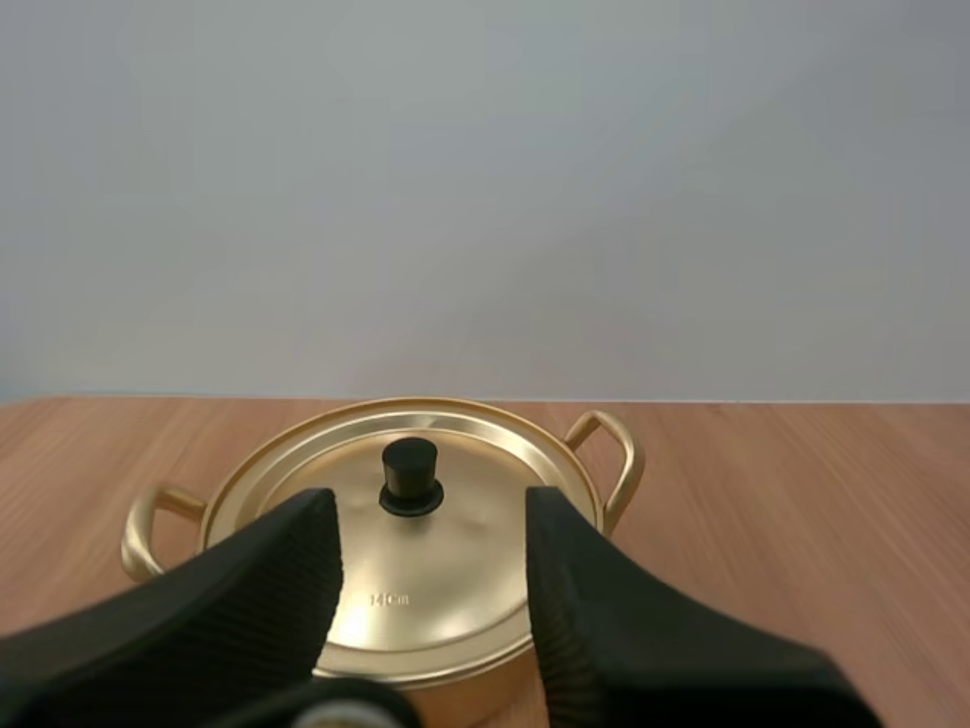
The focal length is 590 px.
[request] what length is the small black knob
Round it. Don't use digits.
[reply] Three centimetres
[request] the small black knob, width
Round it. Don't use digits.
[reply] Two centimetres
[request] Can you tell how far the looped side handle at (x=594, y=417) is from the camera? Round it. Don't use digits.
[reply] Twenty-eight centimetres
